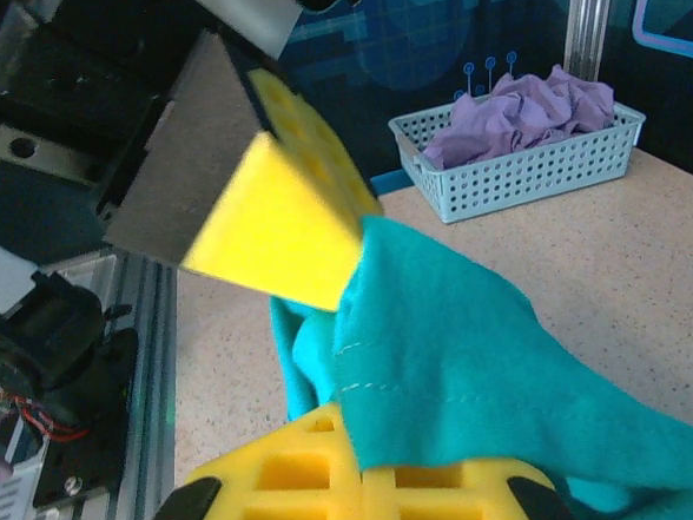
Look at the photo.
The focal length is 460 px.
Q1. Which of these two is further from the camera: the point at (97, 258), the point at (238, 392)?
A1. point at (97, 258)

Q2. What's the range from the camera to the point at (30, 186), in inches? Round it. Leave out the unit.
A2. 25

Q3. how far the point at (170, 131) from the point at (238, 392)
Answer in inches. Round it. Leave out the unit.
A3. 15

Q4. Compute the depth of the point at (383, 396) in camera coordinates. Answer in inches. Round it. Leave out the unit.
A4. 3

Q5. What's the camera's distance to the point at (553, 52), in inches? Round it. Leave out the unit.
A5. 29

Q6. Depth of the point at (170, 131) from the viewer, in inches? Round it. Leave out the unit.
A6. 4

